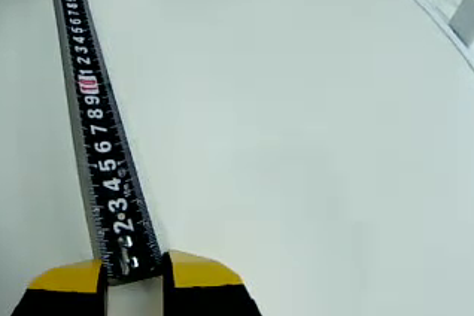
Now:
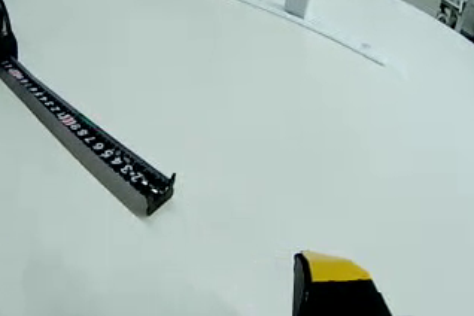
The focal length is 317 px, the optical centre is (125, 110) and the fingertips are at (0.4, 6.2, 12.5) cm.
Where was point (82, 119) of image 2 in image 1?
[105, 87]
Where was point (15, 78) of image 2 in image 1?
out of view
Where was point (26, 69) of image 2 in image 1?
out of view
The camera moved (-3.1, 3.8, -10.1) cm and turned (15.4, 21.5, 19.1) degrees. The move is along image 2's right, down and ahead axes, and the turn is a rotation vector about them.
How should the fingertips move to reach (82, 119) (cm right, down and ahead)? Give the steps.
In image 1: (105, 87)
Lens distortion: small
Without the rotation = (105, 87) rotated by (-15.4, -21.5, -19.1) degrees = (-16, 205)
Shift in x = -16 - 82 = -98 px
Pixels from centre = -16 - 125 = -141 px
Depth = (focal length * move right - pixels from centre * move ahead) / shift = (317 * (-3.1) - (-141) * (-10.1)) / (-98) = (-982.7 - 1424.1) / (-98) = -2406.8 / (-98) = 24.6 cm
Right of the camera = (x - centre x) * depth / focal length = (82 - 125) * 24.6 / 317 = -3.3 cm
Down from the camera = (y - centre y) * depth / focal length = (119 - 110) * 24.6 / 317 = 0.7 cm
From the fingertips = (right, down, depth) - fingertips = (-3.3, 0.7, 24.6) - (0.4, 6.2, 12.5) = (-3.7, -5.5, 12.1) cm
Is that point where the fingertips would close? no
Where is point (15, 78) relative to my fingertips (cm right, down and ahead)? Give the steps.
In image 1: out of view, so can't triangulate
Depth ≈ 29.8 cm
Right of the camera ≈ -10.8 cm
Down from the camera ≈ -3.2 cm
From the fingertips = (right, down, depth) - fingertips = (-10.8, -3.2, 29.8) - (0.4, 6.2, 12.5) = (-11.2, -9.4, 17.3) cm
Is that point where the fingertips would close? no
